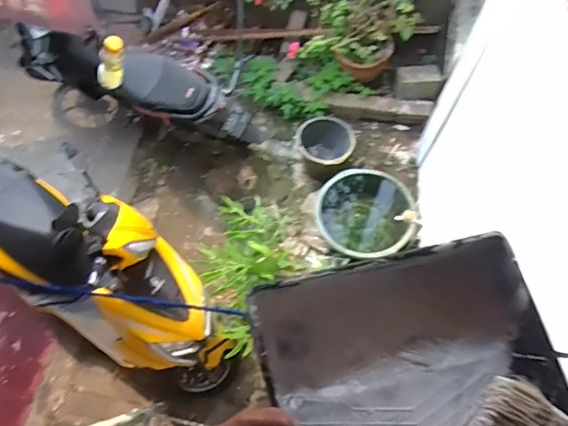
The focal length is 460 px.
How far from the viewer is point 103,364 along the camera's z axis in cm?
252.4

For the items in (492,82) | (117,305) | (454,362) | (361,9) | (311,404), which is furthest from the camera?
(361,9)

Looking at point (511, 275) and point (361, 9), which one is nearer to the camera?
point (511, 275)

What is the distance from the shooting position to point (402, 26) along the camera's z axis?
8.714 ft

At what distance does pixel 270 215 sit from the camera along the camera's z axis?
9.422 feet

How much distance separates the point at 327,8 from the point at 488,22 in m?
0.905

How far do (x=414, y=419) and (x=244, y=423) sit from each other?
0.176m

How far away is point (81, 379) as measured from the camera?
2546 millimetres

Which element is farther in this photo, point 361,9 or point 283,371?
point 361,9

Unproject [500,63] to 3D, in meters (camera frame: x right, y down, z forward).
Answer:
(1.007, -0.702, 2.240)

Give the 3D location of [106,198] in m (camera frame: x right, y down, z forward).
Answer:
(-0.777, -0.063, 1.931)

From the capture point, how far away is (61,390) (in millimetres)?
2504

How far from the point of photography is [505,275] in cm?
48.1

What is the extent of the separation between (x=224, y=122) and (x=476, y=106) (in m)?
1.353

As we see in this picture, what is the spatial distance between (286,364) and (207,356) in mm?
1868

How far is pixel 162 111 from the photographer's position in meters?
2.677

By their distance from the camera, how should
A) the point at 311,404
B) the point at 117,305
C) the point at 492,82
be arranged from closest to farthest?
the point at 311,404 < the point at 117,305 < the point at 492,82

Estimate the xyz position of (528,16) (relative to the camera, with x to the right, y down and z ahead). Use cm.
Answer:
(102.8, -83.4, 203.6)

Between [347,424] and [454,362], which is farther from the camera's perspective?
[454,362]

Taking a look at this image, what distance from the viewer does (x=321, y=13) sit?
106.15 inches

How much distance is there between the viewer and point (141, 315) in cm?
173.3

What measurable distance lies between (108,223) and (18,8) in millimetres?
911

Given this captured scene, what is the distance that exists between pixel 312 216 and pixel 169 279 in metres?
1.205
